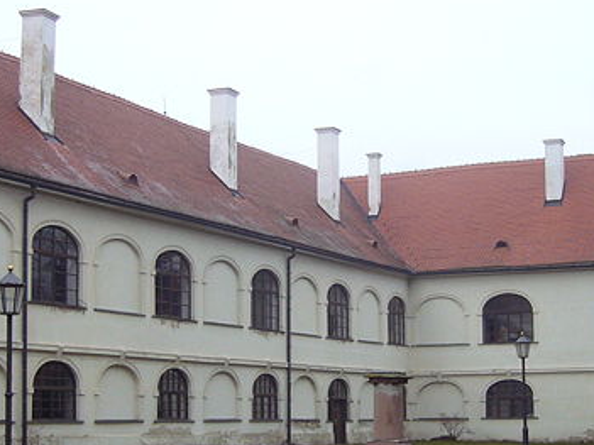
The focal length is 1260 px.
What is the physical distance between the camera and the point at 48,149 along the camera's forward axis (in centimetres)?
3399

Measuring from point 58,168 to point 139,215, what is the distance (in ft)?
10.5

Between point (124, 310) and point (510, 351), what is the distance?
1895 centimetres

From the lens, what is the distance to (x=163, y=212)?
118ft

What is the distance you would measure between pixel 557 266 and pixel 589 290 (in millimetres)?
1512

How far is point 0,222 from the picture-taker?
3119 centimetres

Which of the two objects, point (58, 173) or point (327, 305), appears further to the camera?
point (327, 305)

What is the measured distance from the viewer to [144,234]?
117 ft

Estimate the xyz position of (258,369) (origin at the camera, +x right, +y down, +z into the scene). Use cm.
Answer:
(-125, 473, 4045)

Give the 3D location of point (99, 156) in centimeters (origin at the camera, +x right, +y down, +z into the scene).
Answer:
(-559, -186, 3602)

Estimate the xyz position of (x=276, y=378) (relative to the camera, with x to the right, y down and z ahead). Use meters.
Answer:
(-0.67, 5.12, 41.45)

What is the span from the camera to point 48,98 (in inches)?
1386

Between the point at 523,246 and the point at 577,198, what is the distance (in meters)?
3.47

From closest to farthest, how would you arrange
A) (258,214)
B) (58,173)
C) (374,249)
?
(58,173) < (258,214) < (374,249)

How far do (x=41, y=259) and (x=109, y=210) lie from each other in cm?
293

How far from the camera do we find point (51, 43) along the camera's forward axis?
116 feet

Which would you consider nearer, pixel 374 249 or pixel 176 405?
pixel 176 405

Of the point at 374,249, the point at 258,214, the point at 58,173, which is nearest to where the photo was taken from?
the point at 58,173

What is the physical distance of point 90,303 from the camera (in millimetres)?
33557

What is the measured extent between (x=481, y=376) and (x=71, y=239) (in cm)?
2087

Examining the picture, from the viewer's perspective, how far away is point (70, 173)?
110ft

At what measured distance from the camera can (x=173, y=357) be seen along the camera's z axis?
120 feet
